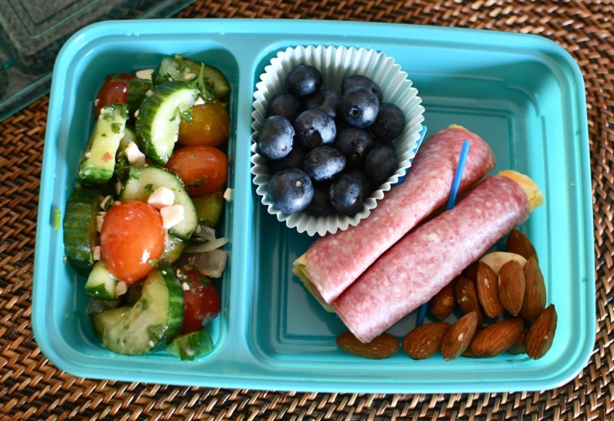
Operator: What distance separates the rolled meat and cheese @ (436, 254) from the divided bento box @ (264, 247)? I need it in millimeters. Tell me briefly.
Robot: The distance is about 72 mm.
Operator: What's the distance from my viewpoint to the pile of almonds @ (477, 299)? I need it in millimeters. Tell me briefly.
Robot: 323 mm from the camera.
Operator: Give me the direct distance from the pile of almonds @ (477, 299) to the salami roll @ (393, 212). I need it in millimeters. Tell me briefly.
Robot: The distance is about 47 mm.
Operator: Give me the depth of the rolled meat and cheese @ (436, 254). I need it in millimeters. Tell me briefly.
Robot: It's about 318 mm away.
Operator: Tell me the distance from the viewpoint to the spot at pixel (608, 252). I need it in millimeters. Tell me briefly.
Robot: Approximately 347 mm.
